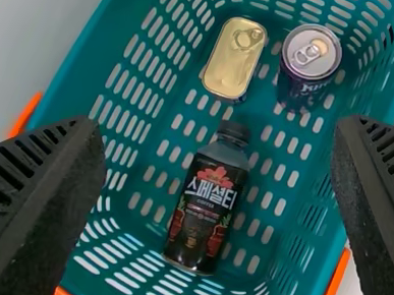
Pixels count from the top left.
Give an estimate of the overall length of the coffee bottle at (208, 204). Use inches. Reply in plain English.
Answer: My estimate is 6.3 inches.
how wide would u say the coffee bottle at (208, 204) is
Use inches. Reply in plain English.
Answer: Something like 2.2 inches.
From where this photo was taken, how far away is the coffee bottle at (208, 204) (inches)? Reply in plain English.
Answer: 16.4 inches from the camera.
